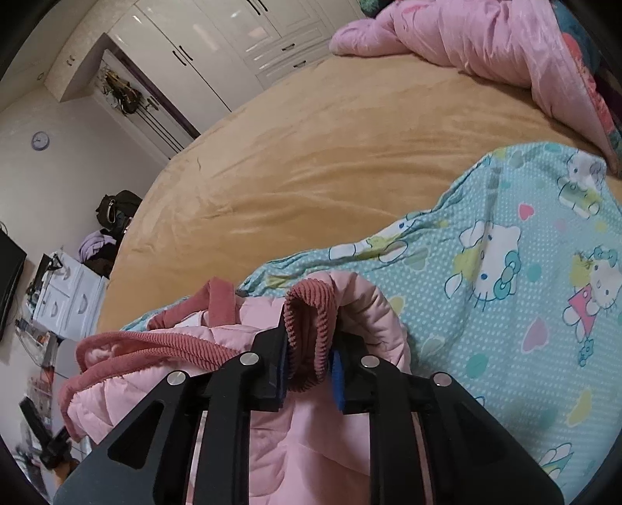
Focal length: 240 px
Tell me if the spot at pixel (481, 255) is beyond 30 cm from the camera. no
What distance is the spot at pixel (280, 287) from the camera at? Round it. I'd say 29 cm.
Distance of the spot at pixel (238, 381) from the lens? Round it. Its depth is about 6 cm.
Find the distance between the spot at pixel (454, 206) and the camera. Round it. It's about 23 cm away.
